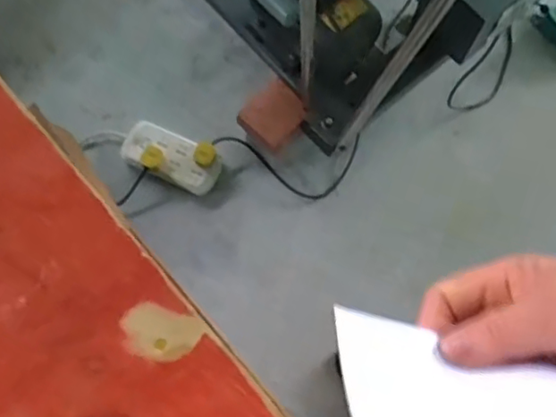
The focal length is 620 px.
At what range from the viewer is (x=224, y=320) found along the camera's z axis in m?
1.26

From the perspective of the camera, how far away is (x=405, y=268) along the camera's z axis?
1320 mm

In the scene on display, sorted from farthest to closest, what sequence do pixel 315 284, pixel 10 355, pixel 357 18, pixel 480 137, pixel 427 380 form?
pixel 480 137, pixel 315 284, pixel 357 18, pixel 10 355, pixel 427 380

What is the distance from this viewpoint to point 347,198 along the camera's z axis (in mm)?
1322

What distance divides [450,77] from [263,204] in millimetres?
473

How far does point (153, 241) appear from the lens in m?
1.30

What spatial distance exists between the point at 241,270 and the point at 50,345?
3.039 ft

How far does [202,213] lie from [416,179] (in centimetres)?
46.8

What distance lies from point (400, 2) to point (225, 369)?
119.6 cm

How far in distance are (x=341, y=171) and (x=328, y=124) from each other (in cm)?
22.7

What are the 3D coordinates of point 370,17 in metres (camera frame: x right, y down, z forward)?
(0.155, -0.320, 1.047)

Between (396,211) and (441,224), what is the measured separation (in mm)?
110

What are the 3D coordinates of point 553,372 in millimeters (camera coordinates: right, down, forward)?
(128, 76, 287)

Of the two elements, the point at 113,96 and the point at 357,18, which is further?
the point at 113,96

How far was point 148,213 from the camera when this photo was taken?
130.6 centimetres

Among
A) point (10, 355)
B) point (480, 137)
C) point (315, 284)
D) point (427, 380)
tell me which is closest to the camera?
point (427, 380)

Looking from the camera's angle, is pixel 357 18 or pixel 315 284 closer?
pixel 357 18

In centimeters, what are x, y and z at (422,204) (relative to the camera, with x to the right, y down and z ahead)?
(31.5, -0.9, 136.0)

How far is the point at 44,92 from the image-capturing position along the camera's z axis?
1350mm

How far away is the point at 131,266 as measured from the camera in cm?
36.5

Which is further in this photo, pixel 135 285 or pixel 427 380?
pixel 135 285

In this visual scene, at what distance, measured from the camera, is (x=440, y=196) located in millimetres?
1372

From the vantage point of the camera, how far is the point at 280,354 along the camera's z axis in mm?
1227
